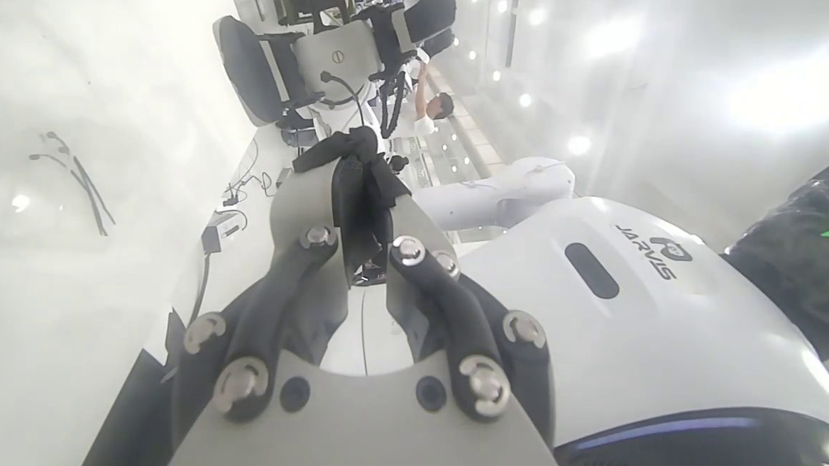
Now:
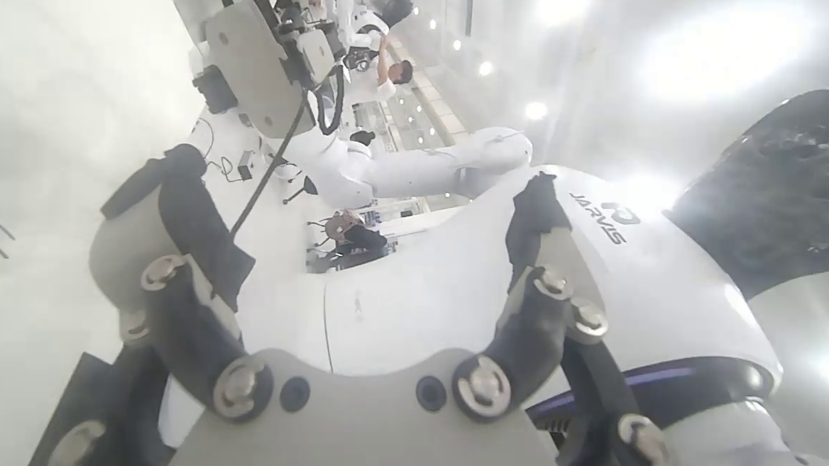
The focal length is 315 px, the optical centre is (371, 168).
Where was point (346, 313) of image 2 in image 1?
[384, 325]
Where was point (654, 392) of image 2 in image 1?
[708, 441]
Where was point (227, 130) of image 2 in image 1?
[270, 148]
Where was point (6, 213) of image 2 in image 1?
[112, 201]
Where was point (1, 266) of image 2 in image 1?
[104, 245]
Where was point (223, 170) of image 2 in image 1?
[263, 185]
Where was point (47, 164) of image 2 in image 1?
[143, 163]
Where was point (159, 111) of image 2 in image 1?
[226, 124]
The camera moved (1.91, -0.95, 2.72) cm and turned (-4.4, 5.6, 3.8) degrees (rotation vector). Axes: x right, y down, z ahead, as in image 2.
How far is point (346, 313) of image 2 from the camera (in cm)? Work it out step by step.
Same point in image 1: (384, 325)
Lens distortion: small
Without the rotation = (384, 325) rotated by (4.4, -5.6, -3.8) degrees = (363, 296)
Shift in x = 363 − 346 = 17 px
Pixels from centre = 363 − 371 = -8 px
Depth = (focal length × move right − pixels from centre × move ahead) / shift = (315 × 1.91 − (-8) × 2.72) / 17 = (601.65 − (-21.76)) / 17 = 623.41 / 17 = 36.7 cm
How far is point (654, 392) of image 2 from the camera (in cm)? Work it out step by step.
Same point in image 1: (708, 441)
Lens distortion: small
Without the rotation = (708, 441) rotated by (4.4, -5.6, -3.8) degrees = (646, 361)
Shift in y = 361 − 392 = -31 px
Pixels from centre = 361 − 168 = 193 px
Depth = (focal length × move down − pixels from centre × move ahead) / shift = (315 × (-0.95) − 193 × 2.72) / (-31) = (-299.25 − 524.96) / (-31) = -824.21 / (-31) = 26.6 cm
